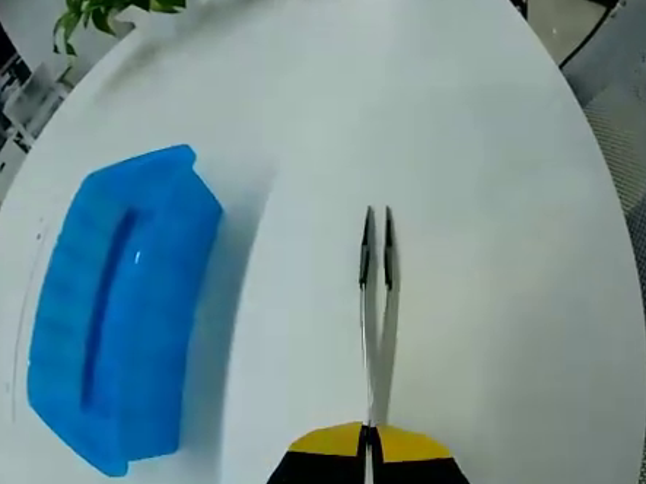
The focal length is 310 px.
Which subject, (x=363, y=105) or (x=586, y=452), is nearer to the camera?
(x=586, y=452)

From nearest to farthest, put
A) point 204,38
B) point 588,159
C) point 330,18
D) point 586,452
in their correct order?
point 586,452 < point 588,159 < point 330,18 < point 204,38

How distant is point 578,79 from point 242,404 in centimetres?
36.7

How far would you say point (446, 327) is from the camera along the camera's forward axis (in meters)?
0.128

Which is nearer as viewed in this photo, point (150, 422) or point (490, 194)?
point (150, 422)

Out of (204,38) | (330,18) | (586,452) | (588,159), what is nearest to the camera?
(586,452)

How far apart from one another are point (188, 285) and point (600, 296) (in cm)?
22.2

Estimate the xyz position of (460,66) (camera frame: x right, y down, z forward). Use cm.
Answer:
(10.9, -15.5, 21.5)

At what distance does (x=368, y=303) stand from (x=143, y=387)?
0.116 metres

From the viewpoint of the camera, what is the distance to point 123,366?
0.340 feet

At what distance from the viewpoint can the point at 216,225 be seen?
0.182 metres

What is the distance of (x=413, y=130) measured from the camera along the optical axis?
0.612 feet

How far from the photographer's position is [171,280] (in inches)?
5.62

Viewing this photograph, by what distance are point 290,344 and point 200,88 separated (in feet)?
0.949

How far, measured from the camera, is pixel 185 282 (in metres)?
0.154

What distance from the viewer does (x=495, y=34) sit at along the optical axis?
0.240m

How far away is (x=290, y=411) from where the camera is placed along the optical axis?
0.416 feet

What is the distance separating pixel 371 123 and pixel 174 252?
0.146m

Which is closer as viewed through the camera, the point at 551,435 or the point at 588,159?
the point at 551,435

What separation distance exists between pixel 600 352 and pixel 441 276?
9.6 cm

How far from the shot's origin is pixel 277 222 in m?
0.176

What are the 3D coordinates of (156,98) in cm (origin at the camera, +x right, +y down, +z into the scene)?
(-21.3, -18.1, 31.6)

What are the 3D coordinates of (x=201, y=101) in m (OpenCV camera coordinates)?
(-0.126, -0.142, 0.272)
